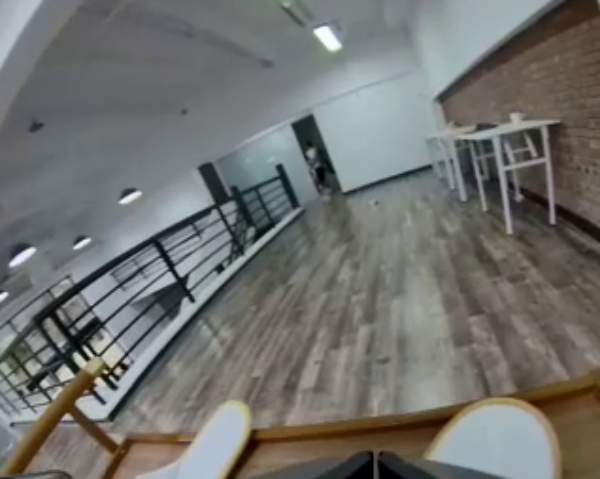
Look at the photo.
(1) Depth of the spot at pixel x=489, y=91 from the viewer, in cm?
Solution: about 254.3 centimeters
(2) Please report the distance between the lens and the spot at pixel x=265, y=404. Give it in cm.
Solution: about 130.1 centimeters
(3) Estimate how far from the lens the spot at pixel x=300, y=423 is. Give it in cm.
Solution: about 106.9 centimeters
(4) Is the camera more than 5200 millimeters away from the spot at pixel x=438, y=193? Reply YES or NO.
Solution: NO
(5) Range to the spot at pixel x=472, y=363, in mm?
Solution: about 920 millimeters
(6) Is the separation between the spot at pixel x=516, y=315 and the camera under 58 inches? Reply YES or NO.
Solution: YES
